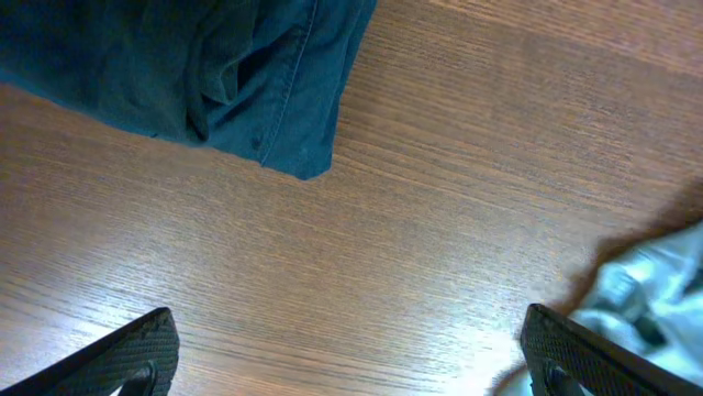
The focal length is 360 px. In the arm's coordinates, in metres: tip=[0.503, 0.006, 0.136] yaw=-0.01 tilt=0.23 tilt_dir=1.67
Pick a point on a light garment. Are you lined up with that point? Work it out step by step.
Light garment: at (654, 292)
Going straight down, the gripper lands at: (357, 201)
Offset right in the picture: about 0.206 m
Offset up in the picture: about -0.061 m
Picture right, in the arm's axes = (cos(yaw), sin(yaw)) = (cos(-0.01), sin(-0.01)) = (1.000, -0.010)
Picture up, in the arm's axes = (-sin(yaw), cos(yaw)) = (0.010, 1.000)
Move = offset right * picture right + offset up * picture up = 0.206 * (1.000, -0.010) + (-0.061) * (0.010, 1.000) = (0.205, -0.063) m
Goal = tip + move = (0.503, 0.006) + (0.205, -0.063) = (0.708, -0.057) m
Distance to move = sqrt(0.205^2 + (-0.063)^2) = 0.214 m
Lined up (within 0.02 m)? 0.214 >= 0.02, so no
